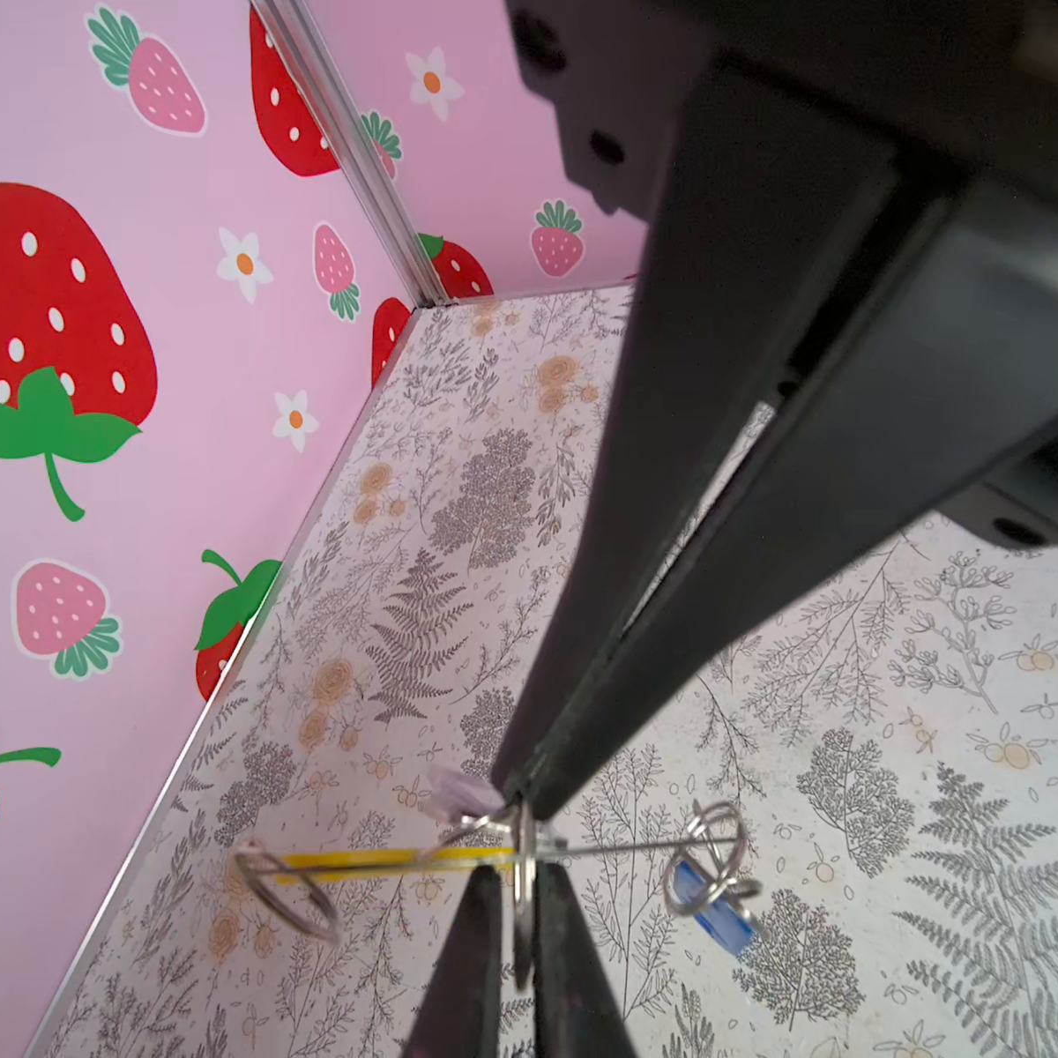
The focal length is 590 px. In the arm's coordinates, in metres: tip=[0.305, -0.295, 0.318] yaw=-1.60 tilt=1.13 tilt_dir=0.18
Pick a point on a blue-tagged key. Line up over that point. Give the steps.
Blue-tagged key: pixel (718, 920)
Where the gripper would land: (733, 974)
Gap right in the picture: about -0.003 m
Gap up in the picture: about 0.024 m
Picture right, in the arm's axes = (cos(yaw), sin(yaw)) = (cos(-1.60), sin(-1.60)) = (-0.029, -1.000)
Picture up, in the arm's axes = (-sin(yaw), cos(yaw)) = (1.000, -0.029)
Move = gap right * picture right + gap up * picture up = -0.003 * (-0.029, -1.000) + 0.024 * (1.000, -0.029) = (0.024, 0.002) m
Target = tip + move = (0.305, -0.295) + (0.024, 0.002) = (0.329, -0.293) m
Length of the move = sqrt(0.024^2 + 0.002^2) = 0.024 m
Lined up before moving (within 0.02 m)? 0.024 >= 0.02, so no
